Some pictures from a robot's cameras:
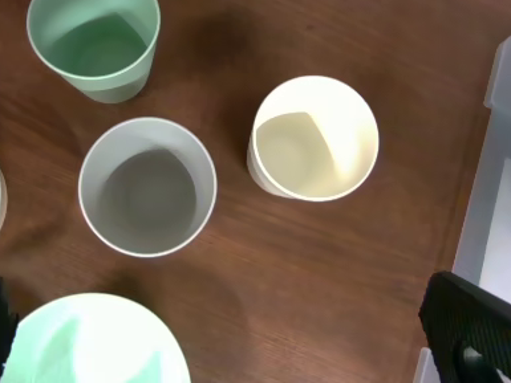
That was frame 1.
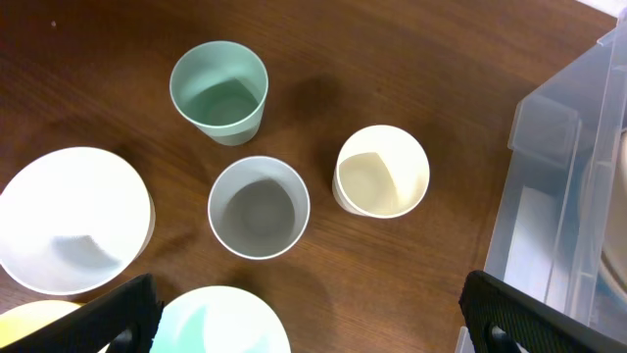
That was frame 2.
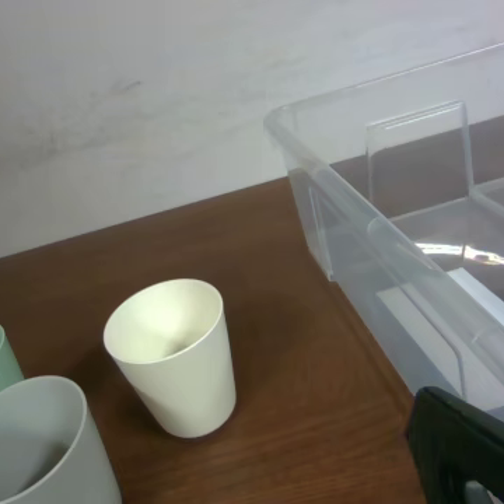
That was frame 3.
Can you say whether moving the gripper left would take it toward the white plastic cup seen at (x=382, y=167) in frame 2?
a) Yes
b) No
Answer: b
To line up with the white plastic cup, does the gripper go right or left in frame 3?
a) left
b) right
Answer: a
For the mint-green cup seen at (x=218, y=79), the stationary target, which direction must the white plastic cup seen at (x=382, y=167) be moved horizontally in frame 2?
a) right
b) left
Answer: b
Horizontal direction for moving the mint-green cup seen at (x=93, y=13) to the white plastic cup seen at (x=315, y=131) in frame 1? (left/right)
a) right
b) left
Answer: a
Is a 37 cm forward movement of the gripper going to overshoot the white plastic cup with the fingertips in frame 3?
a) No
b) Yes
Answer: b
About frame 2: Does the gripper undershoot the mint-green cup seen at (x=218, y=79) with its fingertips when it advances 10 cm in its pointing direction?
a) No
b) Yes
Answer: b
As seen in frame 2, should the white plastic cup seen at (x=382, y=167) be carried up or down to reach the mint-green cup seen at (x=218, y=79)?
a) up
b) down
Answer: a
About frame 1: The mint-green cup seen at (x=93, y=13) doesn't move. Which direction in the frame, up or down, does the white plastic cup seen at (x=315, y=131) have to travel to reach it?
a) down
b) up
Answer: b
